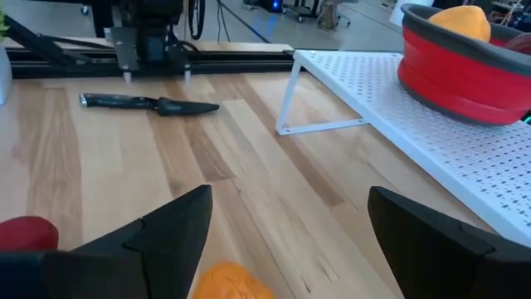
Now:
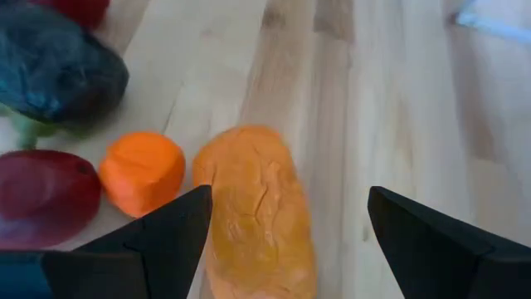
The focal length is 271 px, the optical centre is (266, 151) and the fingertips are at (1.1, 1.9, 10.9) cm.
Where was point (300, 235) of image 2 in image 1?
out of view
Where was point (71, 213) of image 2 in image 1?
out of view
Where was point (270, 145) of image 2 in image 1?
[232, 271]
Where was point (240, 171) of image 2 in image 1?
[225, 296]
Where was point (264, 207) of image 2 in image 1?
out of view
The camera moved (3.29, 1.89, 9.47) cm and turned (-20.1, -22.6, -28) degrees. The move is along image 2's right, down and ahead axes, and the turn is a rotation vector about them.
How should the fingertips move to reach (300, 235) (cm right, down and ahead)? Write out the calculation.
In image 1: out of view, so can't triangulate
Depth ≈ 11.5 cm
Right of the camera = (x − centre x) × depth ÷ focal length = (300 − 266) × 11.5 ÷ 271 = 1.4 cm
Down from the camera = (y − centre y) × depth ÷ focal length = (235 − 151) × 11.5 ÷ 271 = 3.6 cm
From the fingertips = (right, down, depth) − fingertips = (1.4, 3.6, 11.5) − (1.1, 1.9, 10.9) = (0.3, 1.7, 0.6) cm
Between the fingers? no
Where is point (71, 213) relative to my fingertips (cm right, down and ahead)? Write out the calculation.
In image 1: out of view, so can't triangulate
Depth ≈ 11.7 cm
Right of the camera = (x − centre x) × depth ÷ focal length = (71 − 266) × 11.7 ÷ 271 = -8.4 cm
Down from the camera = (y − centre y) × depth ÷ focal length = (213 − 151) × 11.7 ÷ 271 = 2.7 cm
From the fingertips = (right, down, depth) − fingertips = (-8.4, 2.7, 11.7) − (1.1, 1.9, 10.9) = (-9.5, 0.8, 0.8) cm
Between the fingers? no
